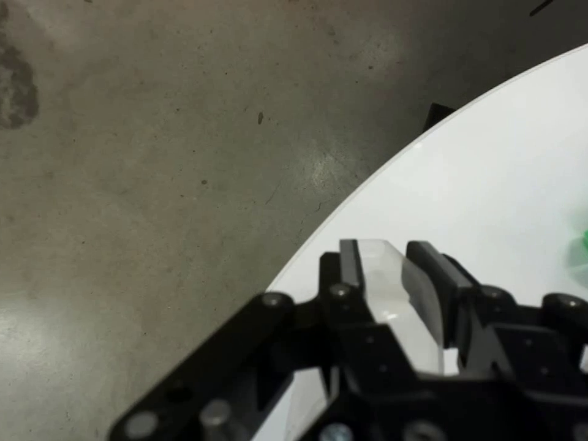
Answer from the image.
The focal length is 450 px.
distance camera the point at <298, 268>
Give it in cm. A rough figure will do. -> The z-distance from the camera to the point at <298, 268> is 26cm.
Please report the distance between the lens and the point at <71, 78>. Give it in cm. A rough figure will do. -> The distance from the camera to the point at <71, 78> is 108cm.
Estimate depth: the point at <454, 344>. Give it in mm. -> The camera is separated from the point at <454, 344> by 138mm.
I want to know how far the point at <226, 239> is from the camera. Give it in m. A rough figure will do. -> The point at <226, 239> has a depth from the camera of 1.00m.
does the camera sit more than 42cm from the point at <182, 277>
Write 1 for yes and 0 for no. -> 1
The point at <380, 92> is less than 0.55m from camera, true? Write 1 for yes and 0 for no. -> 0
